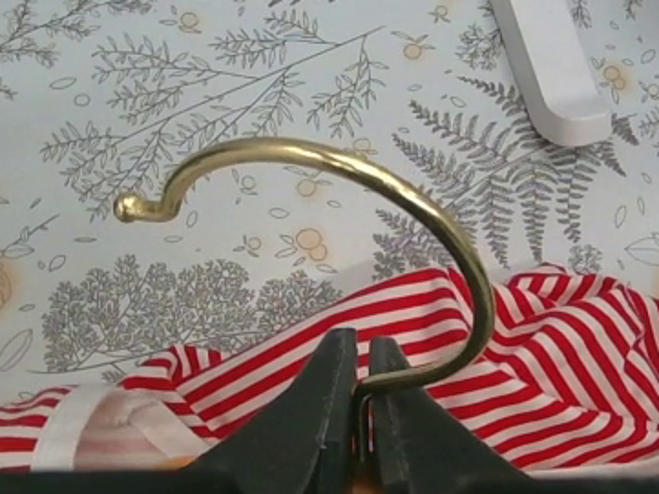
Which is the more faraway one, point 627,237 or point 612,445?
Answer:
Point 627,237 is farther.
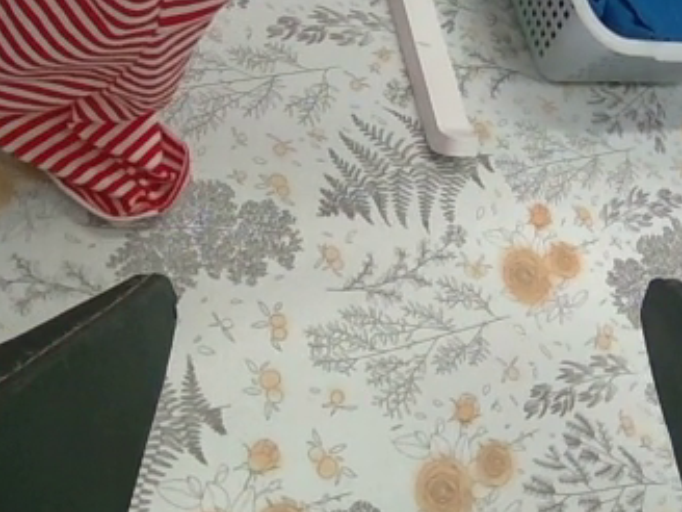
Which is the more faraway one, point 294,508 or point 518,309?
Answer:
Point 518,309 is farther.
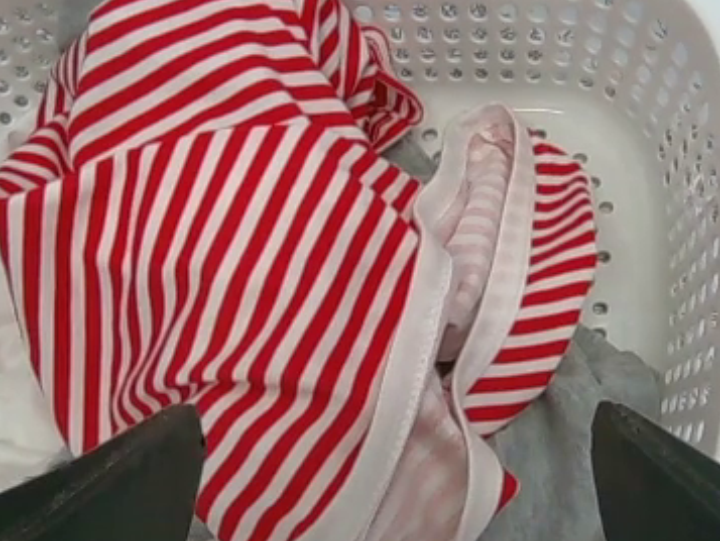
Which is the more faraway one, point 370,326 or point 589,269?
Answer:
Point 589,269 is farther.
